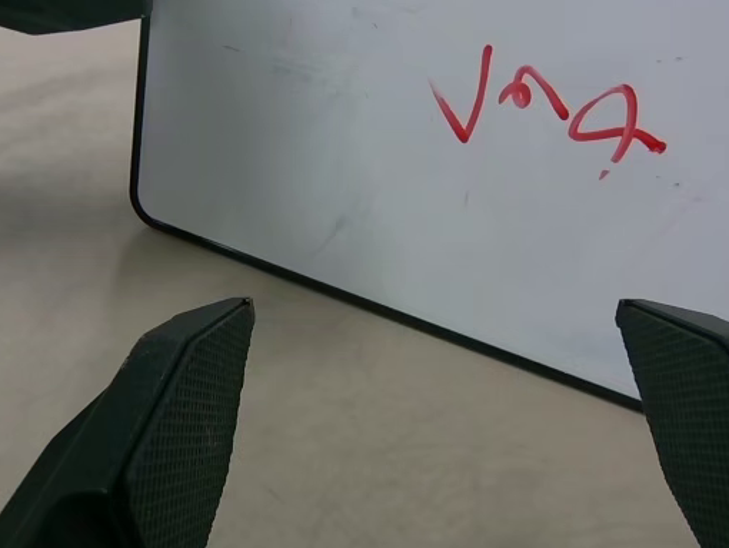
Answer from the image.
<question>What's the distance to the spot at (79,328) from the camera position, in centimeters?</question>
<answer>18.7 centimeters.</answer>
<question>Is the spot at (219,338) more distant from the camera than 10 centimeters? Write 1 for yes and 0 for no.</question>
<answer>0</answer>
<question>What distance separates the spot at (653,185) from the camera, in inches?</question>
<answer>The camera is 6.6 inches from the spot at (653,185).</answer>
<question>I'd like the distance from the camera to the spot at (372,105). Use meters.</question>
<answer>Roughly 0.182 meters.</answer>
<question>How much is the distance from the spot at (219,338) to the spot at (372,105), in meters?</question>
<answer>Estimated: 0.122 meters.</answer>
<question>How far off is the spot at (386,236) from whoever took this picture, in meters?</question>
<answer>0.196 meters.</answer>
